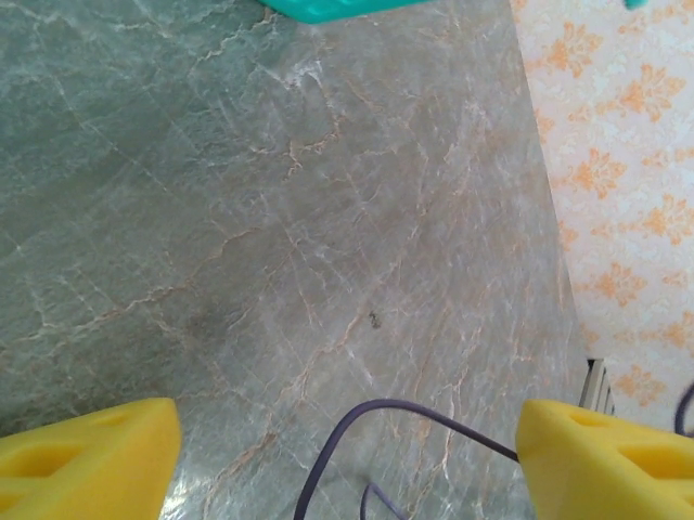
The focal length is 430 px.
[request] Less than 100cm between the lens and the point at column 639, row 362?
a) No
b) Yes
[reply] b
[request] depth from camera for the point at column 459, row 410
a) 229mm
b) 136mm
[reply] a
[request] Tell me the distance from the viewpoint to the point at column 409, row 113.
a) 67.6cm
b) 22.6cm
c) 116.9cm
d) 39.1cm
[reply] b
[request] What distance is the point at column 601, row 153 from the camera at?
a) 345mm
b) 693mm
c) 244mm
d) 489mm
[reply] d
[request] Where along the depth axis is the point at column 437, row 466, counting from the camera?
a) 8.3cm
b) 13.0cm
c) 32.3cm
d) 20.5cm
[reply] d
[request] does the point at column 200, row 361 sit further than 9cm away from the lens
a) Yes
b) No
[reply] a
